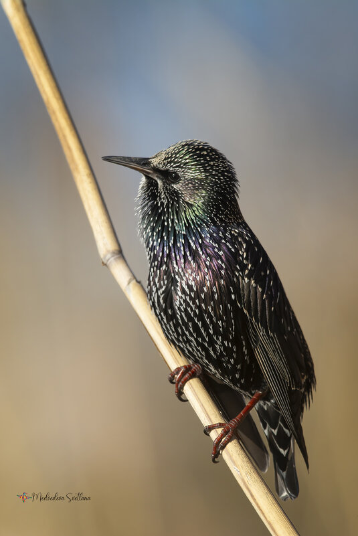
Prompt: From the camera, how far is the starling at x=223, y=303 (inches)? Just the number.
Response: 11.6

